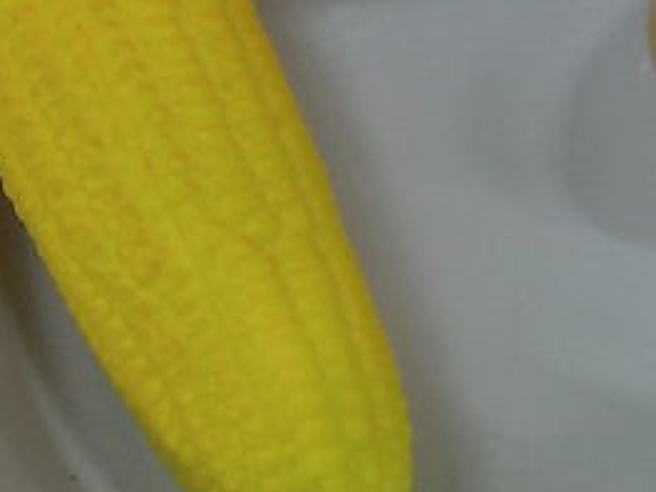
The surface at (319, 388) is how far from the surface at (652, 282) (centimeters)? Looks like 6.8 cm.
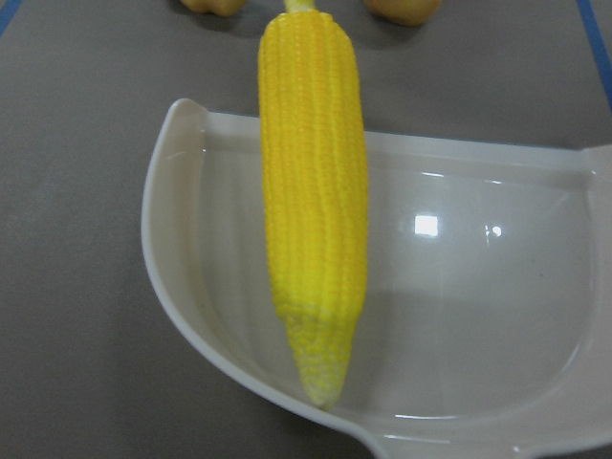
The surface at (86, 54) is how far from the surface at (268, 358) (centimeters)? Looks like 21.9 cm.
